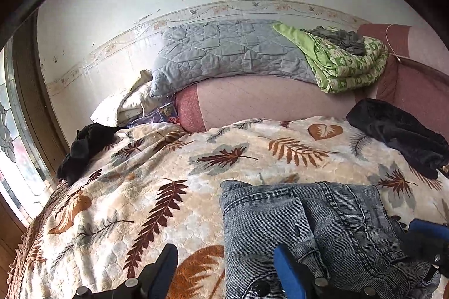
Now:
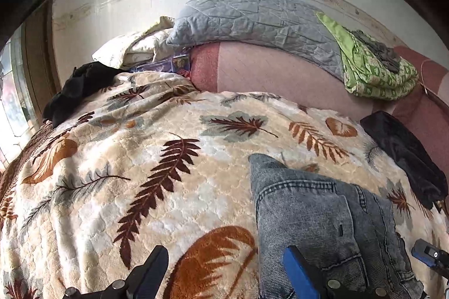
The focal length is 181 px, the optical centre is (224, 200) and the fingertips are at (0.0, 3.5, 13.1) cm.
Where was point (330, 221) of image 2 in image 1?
[283, 224]
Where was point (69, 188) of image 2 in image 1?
[87, 234]
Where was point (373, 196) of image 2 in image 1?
[347, 187]
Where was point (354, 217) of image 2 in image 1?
[313, 214]
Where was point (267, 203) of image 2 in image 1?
[226, 220]
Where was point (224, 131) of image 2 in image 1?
[209, 167]
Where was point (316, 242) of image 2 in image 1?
[270, 245]
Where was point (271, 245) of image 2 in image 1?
[228, 254]
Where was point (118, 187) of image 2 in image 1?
[125, 228]
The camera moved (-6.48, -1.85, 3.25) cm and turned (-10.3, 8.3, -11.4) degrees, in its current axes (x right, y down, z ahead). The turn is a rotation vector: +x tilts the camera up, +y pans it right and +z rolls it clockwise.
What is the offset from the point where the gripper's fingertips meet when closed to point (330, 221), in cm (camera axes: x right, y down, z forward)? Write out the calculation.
Same point in image 1: (283, 224)
Lens distortion: too large to triangulate
Depth ≈ 14.0 cm
Right of the camera ≈ 9.4 cm
Down from the camera ≈ 1.9 cm
From the fingertips = (right, down, depth) - fingertips = (9.4, 1.9, 14.0) - (0.0, 3.5, 13.1) = (9.4, -1.6, 0.9) cm
Would closing now pinch that exact spot? no
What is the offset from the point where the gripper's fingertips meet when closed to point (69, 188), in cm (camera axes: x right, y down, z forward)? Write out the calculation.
Same point in image 1: (87, 234)
Lens distortion: significant, but it mostly cancels in the depth
With the camera's turn undone = (87, 234) rotated by (10.3, -8.3, 11.4) degrees = (40, 170)
Disparity in x = 40 - 69 = -29 px
Pixels from centre = 40 - 224 = -184 px
Depth = (focal length × move right - pixels from centre × move ahead) / disparity = (181 × (-6.48) - (-184) × 3.25) / (-29) = (-1172.88 - (-598)) / (-29) = -574.88 / (-29) = 19.8 cm
Right of the camera ≈ -23.6 cm
Down from the camera ≈ -1.8 cm
From the fingertips = (right, down, depth) - fingertips = (-23.6, -1.8, 19.8) - (0.0, 3.5, 13.1) = (-23.6, -5.3, 6.7) cm
Would closing now pinch that exact spot? no
